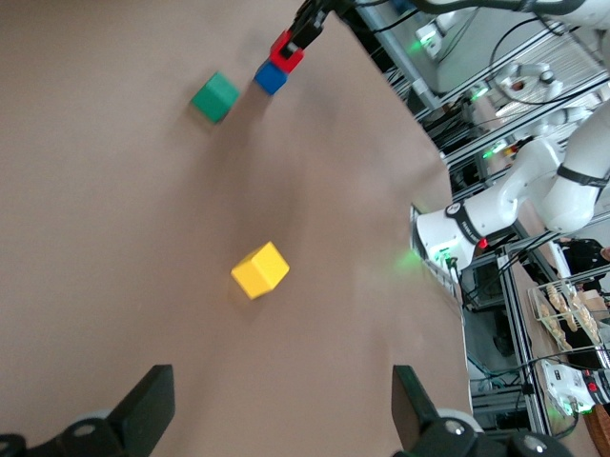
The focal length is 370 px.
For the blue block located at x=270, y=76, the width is 55 mm.
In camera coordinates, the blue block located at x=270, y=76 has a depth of 739 mm.
